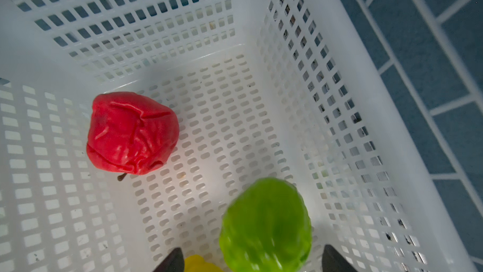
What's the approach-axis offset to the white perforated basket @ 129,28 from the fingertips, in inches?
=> 5.5 inches.
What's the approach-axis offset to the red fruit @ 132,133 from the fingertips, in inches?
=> 2.7 inches.
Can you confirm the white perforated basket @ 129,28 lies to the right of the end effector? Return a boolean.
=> False
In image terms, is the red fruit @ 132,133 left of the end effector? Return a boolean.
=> True
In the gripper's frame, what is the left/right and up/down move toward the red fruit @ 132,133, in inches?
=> 3.6 inches to the left and 1.4 inches up.
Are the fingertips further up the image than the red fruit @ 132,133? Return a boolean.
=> False.
